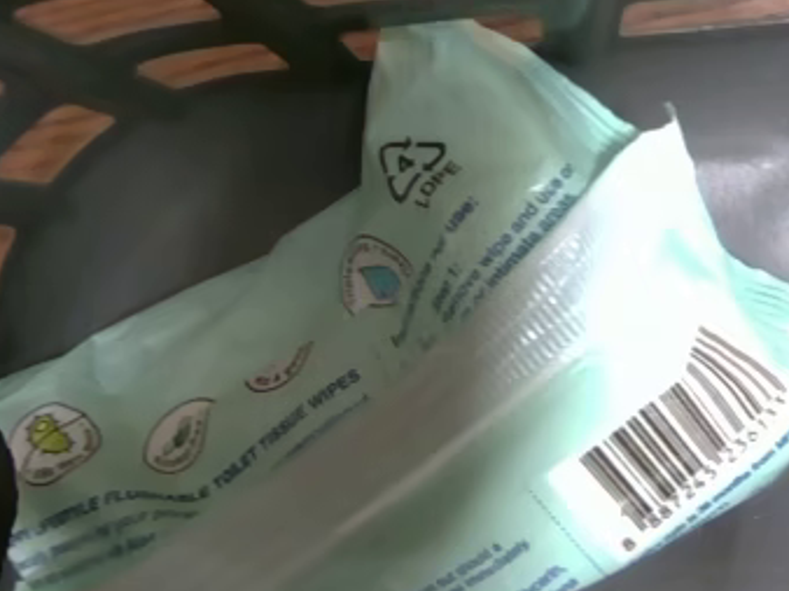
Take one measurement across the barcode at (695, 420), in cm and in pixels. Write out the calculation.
Actual size ≈ 2.4 cm
Edge pixels: (616, 506), (754, 357)
Size in the image = √((754 − 616)² + (506 − 357)²) = 203 px
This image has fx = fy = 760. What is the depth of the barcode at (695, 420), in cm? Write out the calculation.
Distance = focal length × actual size ÷ size in the image = 760 × 2.4 ÷ 203 = 9.0 cm
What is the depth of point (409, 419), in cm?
8.9
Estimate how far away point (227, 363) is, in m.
0.11
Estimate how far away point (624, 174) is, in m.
0.09
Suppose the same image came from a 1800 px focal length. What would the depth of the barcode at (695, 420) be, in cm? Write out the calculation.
Distance = focal length × actual size ÷ size in the image = 1800 × 2.4 ÷ 203 = 21.3 cm
